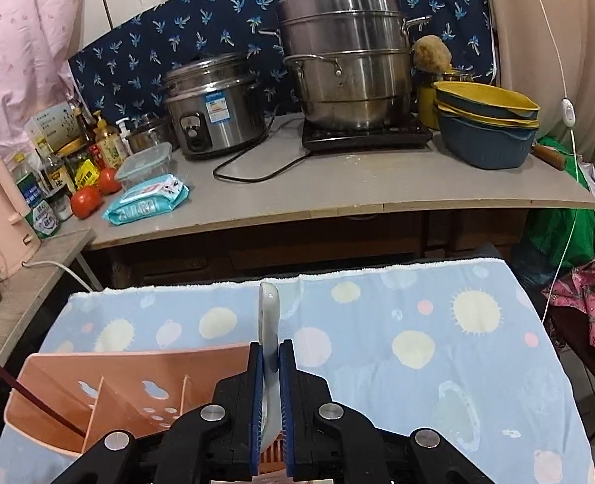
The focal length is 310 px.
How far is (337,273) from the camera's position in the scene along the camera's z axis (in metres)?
0.388

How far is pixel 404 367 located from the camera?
0.268 m

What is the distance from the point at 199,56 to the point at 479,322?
39.02 inches

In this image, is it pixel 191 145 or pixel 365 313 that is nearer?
pixel 365 313

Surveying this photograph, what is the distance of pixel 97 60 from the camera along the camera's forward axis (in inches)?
31.97

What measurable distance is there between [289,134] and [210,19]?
469 mm

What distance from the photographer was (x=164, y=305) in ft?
1.241

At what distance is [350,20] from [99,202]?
28.41 inches

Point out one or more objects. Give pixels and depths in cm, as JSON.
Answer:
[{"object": "blue patterned tablecloth", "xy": [420, 330], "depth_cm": 30.0}, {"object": "rice cooker", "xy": [215, 105], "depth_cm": 67.4}, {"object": "white ceramic spoon", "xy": [269, 320], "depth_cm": 10.9}, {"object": "steamer pot", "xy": [345, 55], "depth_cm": 52.0}, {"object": "counter", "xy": [370, 185], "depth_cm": 52.1}]

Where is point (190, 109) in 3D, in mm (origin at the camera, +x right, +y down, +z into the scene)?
(-250, -328, 673)

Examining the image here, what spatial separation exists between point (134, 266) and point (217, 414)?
2.531 ft

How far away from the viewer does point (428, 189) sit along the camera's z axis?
487 millimetres

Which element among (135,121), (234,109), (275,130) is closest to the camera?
(234,109)

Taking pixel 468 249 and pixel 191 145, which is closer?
pixel 468 249

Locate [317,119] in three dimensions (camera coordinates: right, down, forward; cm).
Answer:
(4.9, -27.5, 65.6)

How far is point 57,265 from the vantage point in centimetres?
43.9

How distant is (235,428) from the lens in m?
0.068

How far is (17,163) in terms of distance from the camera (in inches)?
24.90
